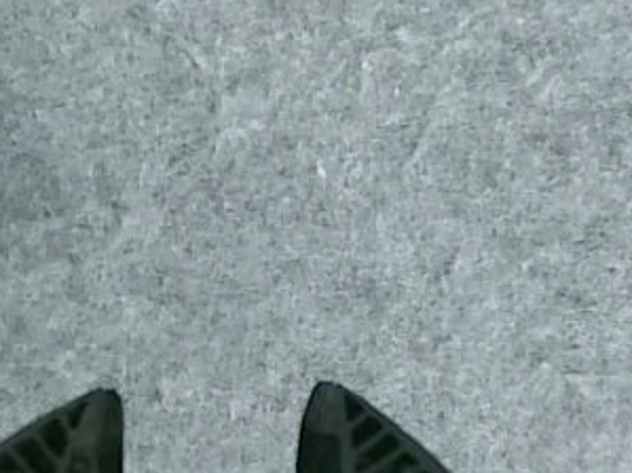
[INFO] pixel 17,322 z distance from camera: 24 cm
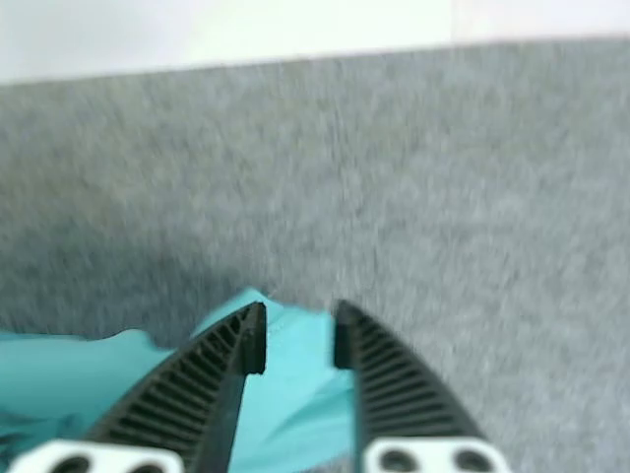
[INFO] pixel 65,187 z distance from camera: 33 cm
